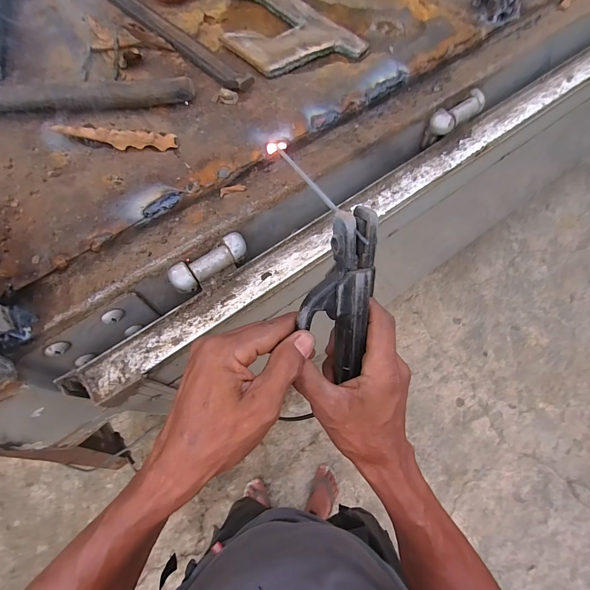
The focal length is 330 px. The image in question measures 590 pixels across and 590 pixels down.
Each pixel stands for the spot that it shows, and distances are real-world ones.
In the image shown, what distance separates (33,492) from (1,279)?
156.9 centimetres

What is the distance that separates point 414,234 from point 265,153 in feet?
5.225

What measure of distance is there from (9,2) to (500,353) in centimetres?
184.8

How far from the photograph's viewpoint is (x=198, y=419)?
203 millimetres

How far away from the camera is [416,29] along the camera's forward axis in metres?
0.453

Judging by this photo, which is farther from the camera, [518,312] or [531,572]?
[518,312]

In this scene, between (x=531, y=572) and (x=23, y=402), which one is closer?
(x=23, y=402)

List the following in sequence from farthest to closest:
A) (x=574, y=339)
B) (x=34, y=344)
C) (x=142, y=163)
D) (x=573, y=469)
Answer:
(x=574, y=339), (x=573, y=469), (x=142, y=163), (x=34, y=344)

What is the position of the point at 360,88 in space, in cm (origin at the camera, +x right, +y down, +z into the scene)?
(7.7, -24.4, 40.1)

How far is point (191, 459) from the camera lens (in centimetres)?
20.1

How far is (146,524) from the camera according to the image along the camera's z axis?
20.5cm

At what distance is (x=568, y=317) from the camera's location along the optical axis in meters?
1.626

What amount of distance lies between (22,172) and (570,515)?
76.75 inches

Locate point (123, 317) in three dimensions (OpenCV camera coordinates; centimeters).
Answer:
(-18.0, 2.4, 33.5)

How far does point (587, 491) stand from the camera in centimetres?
131.8

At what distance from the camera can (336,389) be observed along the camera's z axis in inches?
10.36

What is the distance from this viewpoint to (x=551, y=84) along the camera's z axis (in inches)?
20.07

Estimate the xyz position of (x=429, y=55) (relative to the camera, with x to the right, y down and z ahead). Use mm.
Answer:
(167, -297, 427)

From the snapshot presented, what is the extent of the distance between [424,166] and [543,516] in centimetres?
154.9

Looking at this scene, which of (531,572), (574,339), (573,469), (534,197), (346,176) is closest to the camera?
(346,176)

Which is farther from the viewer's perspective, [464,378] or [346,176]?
[464,378]

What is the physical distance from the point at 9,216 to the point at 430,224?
180.4 centimetres

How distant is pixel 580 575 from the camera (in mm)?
1213
